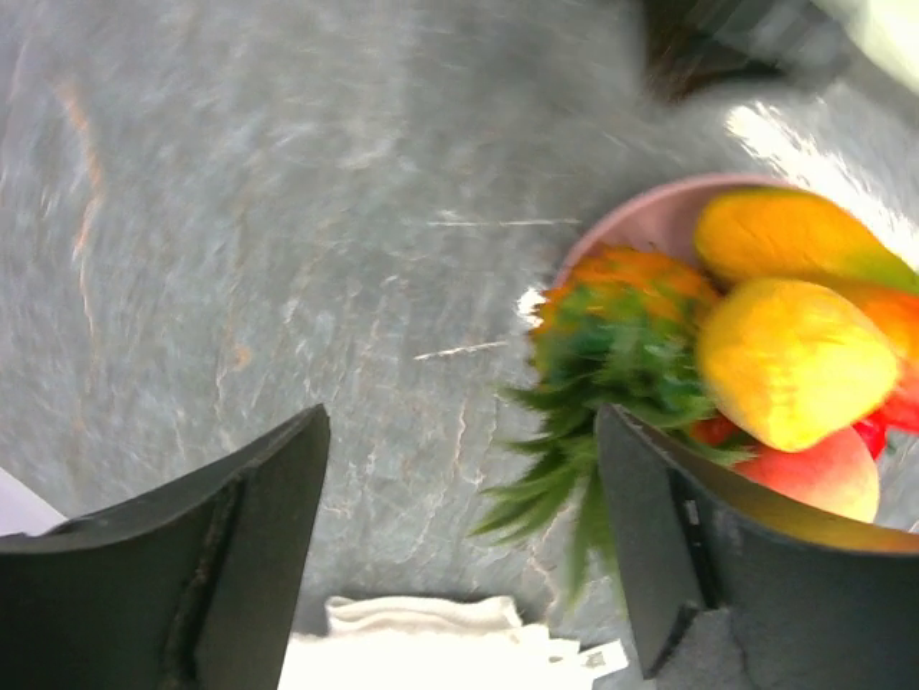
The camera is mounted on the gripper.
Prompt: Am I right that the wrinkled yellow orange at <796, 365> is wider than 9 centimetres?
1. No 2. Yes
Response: 1. No

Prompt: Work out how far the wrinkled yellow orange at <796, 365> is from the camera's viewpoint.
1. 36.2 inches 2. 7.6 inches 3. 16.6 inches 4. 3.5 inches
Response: 2. 7.6 inches

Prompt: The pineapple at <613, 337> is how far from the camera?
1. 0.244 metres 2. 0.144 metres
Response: 1. 0.244 metres

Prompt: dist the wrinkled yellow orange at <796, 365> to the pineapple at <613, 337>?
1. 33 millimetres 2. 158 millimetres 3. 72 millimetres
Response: 3. 72 millimetres

